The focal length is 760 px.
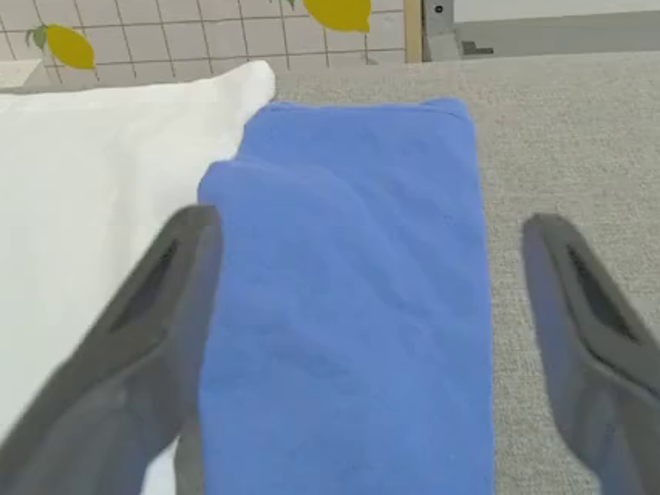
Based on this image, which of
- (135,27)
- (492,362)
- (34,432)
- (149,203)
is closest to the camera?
(34,432)

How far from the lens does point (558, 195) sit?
1.003 feet

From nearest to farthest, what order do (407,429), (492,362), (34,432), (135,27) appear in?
1. (34,432)
2. (407,429)
3. (492,362)
4. (135,27)

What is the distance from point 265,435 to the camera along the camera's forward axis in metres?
0.215

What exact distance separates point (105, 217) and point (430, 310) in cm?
14.0

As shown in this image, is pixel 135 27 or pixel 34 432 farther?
pixel 135 27

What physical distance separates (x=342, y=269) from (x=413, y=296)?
0.026m

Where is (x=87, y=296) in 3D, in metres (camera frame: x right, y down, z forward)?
(-0.086, 0.017, 0.276)

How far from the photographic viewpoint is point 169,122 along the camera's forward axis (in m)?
0.369

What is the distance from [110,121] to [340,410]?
0.218 metres

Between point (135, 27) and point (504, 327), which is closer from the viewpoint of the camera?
point (504, 327)

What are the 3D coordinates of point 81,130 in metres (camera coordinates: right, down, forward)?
(-0.121, -0.057, 0.370)

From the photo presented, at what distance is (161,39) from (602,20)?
24.90 inches

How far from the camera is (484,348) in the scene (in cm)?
24.2

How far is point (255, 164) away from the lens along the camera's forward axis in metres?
0.301

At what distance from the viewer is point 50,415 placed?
7.6 cm

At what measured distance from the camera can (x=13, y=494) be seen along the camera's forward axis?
6.8 centimetres

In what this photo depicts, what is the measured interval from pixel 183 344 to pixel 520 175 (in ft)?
0.825

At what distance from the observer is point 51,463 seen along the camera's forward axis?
7.1 cm

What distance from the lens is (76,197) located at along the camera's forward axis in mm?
324

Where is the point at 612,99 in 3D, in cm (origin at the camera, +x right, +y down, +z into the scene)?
(14.0, -7.2, 36.7)

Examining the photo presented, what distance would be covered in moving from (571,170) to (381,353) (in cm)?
13.6
